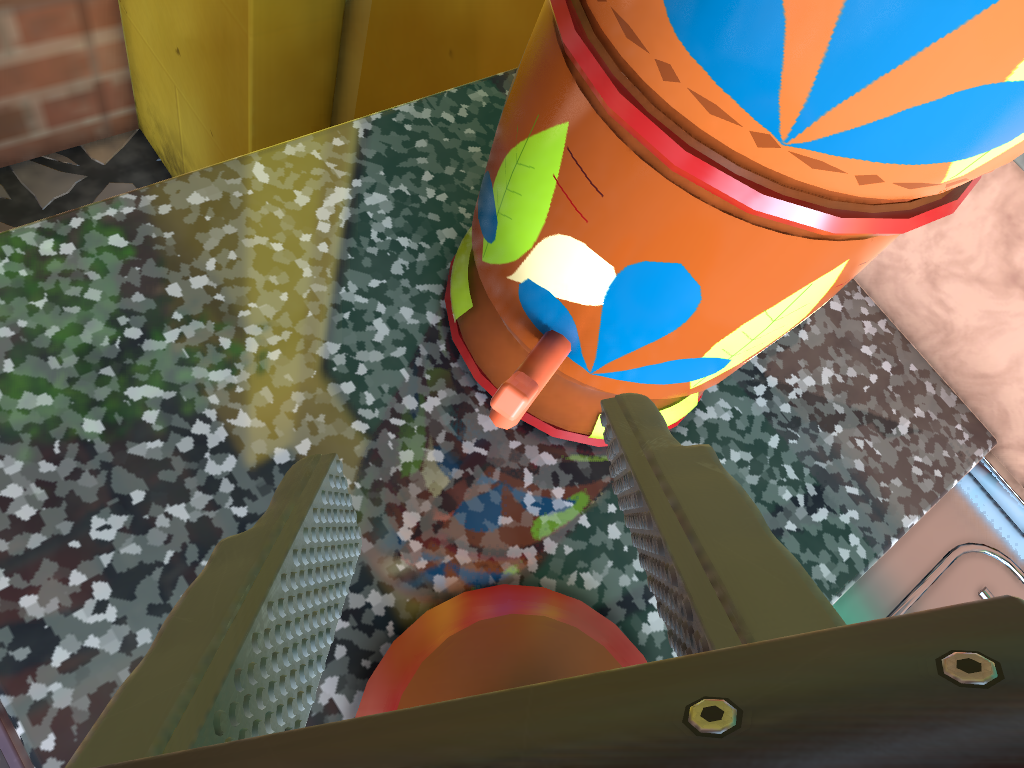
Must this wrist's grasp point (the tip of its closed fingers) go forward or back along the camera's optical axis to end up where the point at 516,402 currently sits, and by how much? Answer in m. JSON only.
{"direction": "forward", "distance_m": 0.160}

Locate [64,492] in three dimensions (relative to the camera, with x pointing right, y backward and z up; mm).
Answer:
(-224, -401, -54)

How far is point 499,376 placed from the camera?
18.71 inches

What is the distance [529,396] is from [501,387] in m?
0.01

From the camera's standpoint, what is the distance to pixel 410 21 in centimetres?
96.9

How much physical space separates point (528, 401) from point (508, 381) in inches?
0.48

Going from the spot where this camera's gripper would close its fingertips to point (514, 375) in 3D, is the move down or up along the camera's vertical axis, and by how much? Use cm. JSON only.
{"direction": "up", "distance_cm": 2.4}

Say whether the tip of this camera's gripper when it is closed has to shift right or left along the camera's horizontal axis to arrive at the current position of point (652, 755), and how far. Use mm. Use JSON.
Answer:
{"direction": "right", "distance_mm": 18}

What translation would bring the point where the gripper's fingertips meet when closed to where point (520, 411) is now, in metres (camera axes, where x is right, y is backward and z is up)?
(0.011, -0.162, 0.009)

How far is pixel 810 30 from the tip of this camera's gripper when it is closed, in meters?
0.16

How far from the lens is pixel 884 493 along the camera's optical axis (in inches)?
21.55

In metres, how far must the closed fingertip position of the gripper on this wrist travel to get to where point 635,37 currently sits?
0.17

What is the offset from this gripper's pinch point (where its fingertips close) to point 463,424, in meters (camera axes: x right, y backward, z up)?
(-0.021, -0.296, -0.004)

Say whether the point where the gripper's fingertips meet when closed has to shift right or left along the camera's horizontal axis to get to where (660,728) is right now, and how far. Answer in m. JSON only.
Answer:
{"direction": "right", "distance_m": 0.020}

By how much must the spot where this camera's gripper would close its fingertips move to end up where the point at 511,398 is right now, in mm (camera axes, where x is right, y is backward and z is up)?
(7, -160, 14)

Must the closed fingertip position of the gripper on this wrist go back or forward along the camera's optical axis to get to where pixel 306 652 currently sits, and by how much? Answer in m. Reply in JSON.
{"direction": "back", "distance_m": 0.050}

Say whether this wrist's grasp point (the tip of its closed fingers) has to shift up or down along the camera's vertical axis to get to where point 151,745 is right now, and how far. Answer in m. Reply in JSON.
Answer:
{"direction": "down", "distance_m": 0.021}

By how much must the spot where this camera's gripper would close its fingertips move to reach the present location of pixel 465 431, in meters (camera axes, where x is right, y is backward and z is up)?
(-0.020, -0.295, -0.008)

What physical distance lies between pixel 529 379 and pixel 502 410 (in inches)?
1.28

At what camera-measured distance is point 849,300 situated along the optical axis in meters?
0.62
